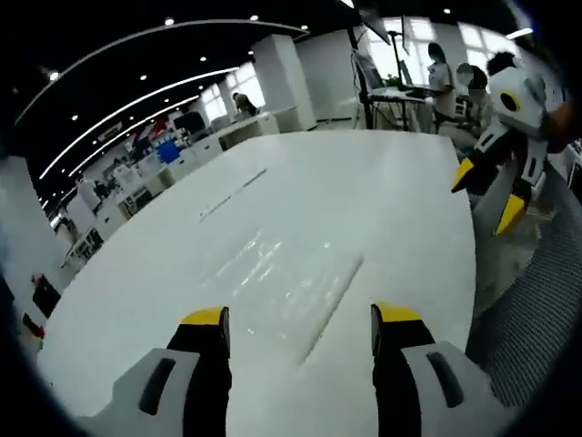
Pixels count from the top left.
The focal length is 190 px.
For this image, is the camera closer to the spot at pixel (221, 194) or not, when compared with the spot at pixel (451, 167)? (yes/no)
no

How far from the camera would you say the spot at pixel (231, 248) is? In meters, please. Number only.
0.284

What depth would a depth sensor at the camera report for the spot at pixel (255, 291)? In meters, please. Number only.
0.220

